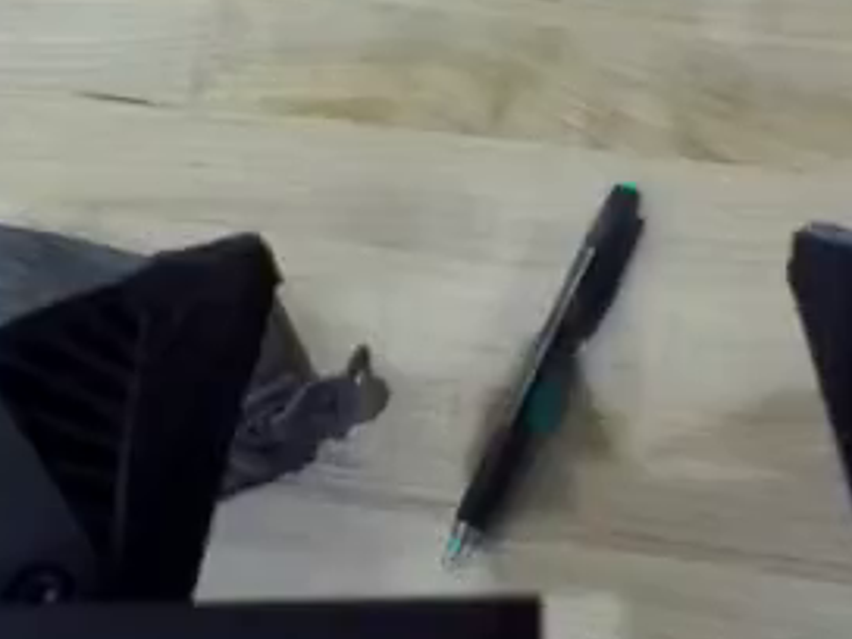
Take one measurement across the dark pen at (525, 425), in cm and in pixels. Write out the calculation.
Physical size ≈ 13.8 cm
Endpoints: (466, 555), (634, 188)
Apparent size = √((634 − 466)² + (555 − 188)²) = 404 px
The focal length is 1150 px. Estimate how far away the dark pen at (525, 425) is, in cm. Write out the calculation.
Distance = focal length × physical size ÷ apparent size = 1150 × 13.8 ÷ 404 = 39.3 cm
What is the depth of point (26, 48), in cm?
45.5
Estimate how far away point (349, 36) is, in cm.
44.0
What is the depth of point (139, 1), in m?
0.454
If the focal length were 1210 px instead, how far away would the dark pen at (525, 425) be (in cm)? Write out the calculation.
Distance = focal length × physical size ÷ apparent size = 1210 × 13.8 ÷ 404 = 41.3 cm
